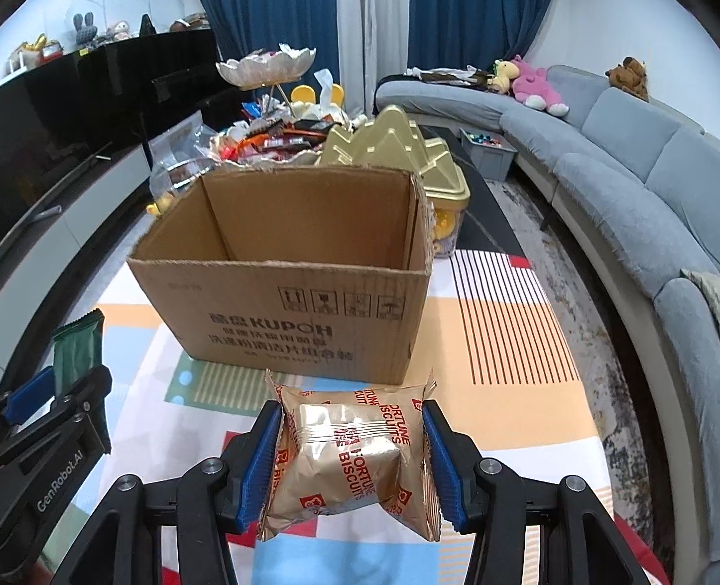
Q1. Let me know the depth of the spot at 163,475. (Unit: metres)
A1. Approximately 0.211 metres.

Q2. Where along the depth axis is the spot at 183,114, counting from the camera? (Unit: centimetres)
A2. Approximately 146.9 centimetres.

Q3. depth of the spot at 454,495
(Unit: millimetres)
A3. Approximately 63 millimetres.

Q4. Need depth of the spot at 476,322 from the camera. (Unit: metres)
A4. Approximately 0.344 metres.

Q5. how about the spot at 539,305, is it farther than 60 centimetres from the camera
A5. No.

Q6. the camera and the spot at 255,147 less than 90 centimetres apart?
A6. Yes.

